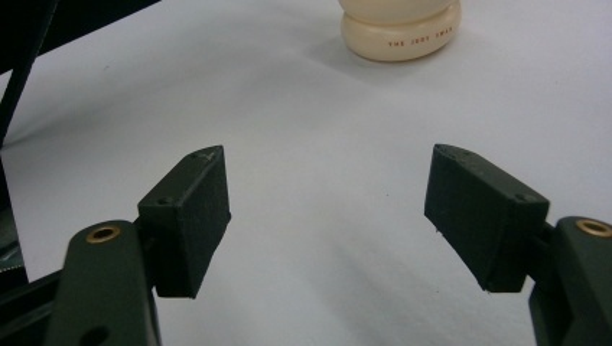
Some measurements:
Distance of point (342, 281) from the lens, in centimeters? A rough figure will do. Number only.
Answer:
15
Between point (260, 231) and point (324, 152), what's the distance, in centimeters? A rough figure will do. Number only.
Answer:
7
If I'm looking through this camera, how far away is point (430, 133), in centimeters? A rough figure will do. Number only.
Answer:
21
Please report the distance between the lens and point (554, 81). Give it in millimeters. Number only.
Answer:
217
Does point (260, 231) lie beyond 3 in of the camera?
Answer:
yes
